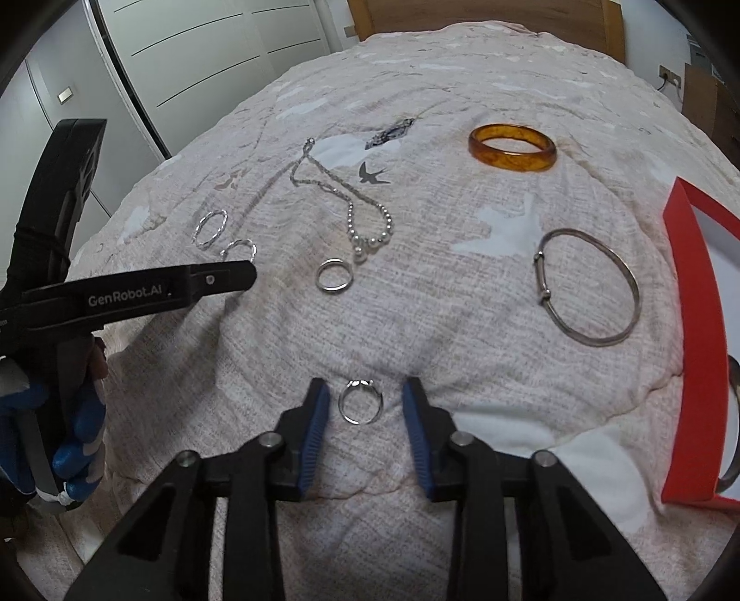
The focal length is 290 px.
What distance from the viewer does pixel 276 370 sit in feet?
0.415

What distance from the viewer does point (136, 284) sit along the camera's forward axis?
0.274 ft

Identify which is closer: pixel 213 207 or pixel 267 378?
pixel 267 378

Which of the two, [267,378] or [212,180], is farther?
[212,180]

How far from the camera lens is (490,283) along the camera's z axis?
123 mm

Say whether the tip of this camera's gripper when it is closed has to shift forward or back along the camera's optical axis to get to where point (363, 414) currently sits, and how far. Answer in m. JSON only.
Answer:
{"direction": "back", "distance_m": 0.022}

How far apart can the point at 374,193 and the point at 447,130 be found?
4.60 inches

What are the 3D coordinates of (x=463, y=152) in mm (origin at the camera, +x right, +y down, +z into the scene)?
(76, -124, 187)

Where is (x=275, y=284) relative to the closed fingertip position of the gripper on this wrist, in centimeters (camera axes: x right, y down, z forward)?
(-5.2, -5.1, 2.5)

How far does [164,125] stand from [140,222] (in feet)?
2.862

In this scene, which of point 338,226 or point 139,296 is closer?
point 139,296

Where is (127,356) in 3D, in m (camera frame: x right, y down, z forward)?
(-0.197, 0.038, 0.171)

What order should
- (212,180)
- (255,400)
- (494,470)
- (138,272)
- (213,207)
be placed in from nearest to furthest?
1. (494,470)
2. (138,272)
3. (255,400)
4. (213,207)
5. (212,180)

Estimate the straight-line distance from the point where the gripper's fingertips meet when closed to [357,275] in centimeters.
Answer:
5.7

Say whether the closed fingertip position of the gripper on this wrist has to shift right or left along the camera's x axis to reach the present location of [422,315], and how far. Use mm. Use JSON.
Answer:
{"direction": "right", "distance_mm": 24}

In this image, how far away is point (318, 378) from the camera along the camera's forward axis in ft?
0.378

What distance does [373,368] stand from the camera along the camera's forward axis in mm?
116

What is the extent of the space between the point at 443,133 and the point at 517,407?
0.228 m

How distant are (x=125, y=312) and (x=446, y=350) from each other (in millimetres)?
131

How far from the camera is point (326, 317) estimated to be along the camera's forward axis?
5.36 inches

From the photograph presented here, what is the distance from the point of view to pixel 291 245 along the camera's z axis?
0.550 feet

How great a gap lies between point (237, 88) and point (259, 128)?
100.8cm

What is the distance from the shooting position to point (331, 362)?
122 mm

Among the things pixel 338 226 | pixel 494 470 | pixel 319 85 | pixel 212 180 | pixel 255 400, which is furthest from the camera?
pixel 319 85

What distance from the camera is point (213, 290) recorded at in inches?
5.54

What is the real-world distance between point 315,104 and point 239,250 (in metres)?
0.355

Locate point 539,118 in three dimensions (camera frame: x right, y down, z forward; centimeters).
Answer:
(19.0, -21.2, 21.3)
